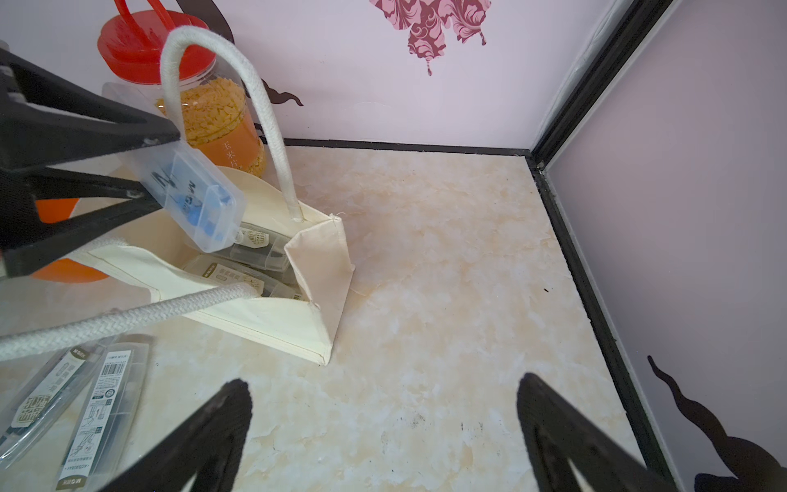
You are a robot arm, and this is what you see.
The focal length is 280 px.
Question: Tell me how to nudge the arm so it's aiming right at the red-lidded jar at pixel (x=213, y=110). Roughly is fine. Don't use digits.
Answer: Left twenty-two centimetres and up seven centimetres.

Question: Compute the distance along the gripper's forward axis from the finger tips to the red-lidded jar at pixel (x=213, y=110). Roughly is fine. Don't use digits.
Answer: Thirty-one centimetres.

